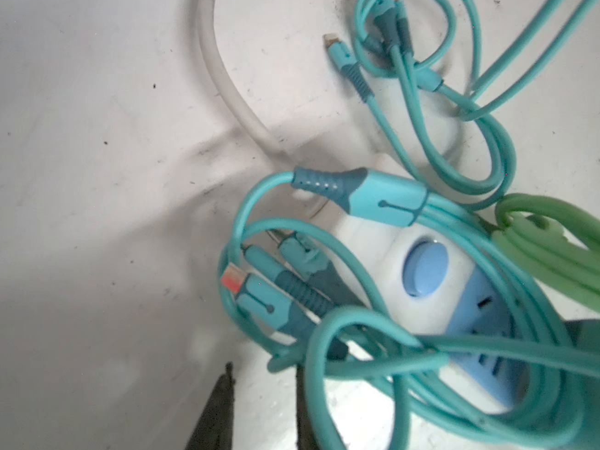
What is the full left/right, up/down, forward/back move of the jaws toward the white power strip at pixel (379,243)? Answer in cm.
3.9 to the right, then 3.3 up, then 2.5 forward

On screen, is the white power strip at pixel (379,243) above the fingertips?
yes

